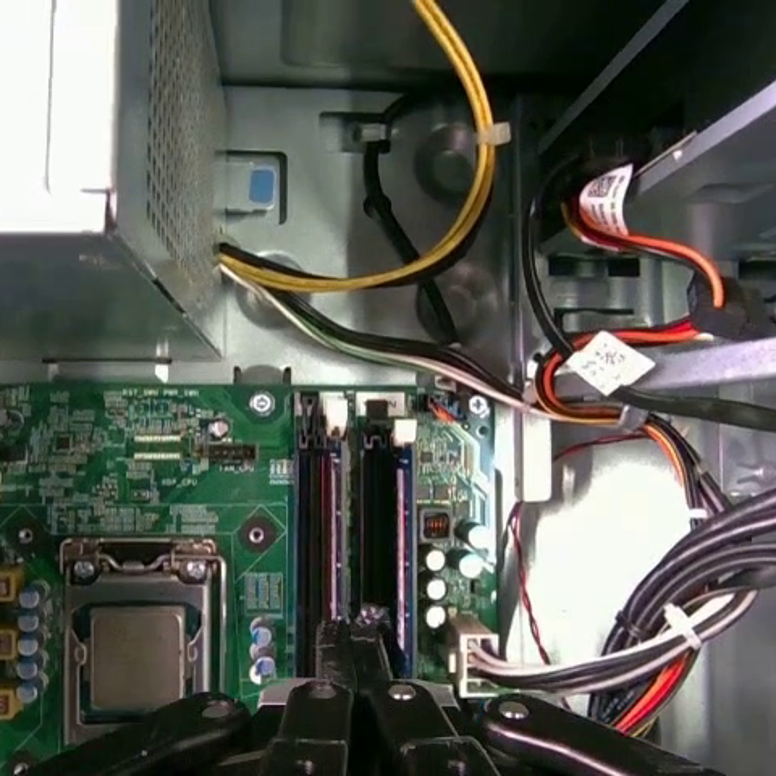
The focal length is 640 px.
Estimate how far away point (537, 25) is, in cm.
18.8
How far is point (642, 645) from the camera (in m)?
0.166
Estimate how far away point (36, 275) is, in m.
0.094
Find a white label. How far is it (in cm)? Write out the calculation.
Position in the image: (608, 364)
Edges: (587, 346), (632, 382)
Apparent span = sqrt((632 - 587)^2 + (382 - 346)^2) = 58 px
Physical span: about 1.3 cm
Distance = focal length * physical span / apparent span = 640 * 1.3 / 58 = 14.3 cm
